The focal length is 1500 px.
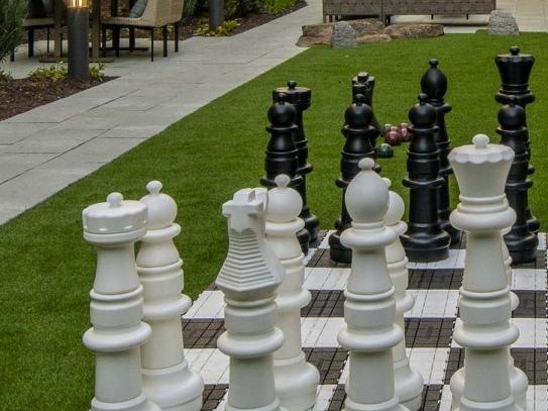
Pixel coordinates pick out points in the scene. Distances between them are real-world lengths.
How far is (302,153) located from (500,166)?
2077 millimetres

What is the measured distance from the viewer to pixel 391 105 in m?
11.7

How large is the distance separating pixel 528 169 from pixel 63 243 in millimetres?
2125

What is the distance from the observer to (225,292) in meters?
3.54

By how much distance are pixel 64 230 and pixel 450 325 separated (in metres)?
2.70

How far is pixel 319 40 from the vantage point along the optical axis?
18.1 meters

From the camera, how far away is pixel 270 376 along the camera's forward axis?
363 centimetres

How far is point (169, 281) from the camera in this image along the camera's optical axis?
4.05 meters

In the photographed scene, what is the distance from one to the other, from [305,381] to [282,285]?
27cm

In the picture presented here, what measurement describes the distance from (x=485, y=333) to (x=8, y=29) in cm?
1095

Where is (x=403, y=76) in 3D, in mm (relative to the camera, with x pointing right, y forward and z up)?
(1211, 14085, 1217)

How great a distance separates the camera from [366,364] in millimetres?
3542

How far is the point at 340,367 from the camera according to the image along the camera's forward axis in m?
4.44

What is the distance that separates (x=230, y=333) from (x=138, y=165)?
18.4ft

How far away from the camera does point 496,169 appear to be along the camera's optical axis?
377cm

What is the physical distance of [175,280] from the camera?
407 cm

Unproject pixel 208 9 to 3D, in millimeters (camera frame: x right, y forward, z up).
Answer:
(-926, 22079, 2834)

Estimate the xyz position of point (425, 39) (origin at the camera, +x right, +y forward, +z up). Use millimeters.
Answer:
(1851, 18359, 2037)
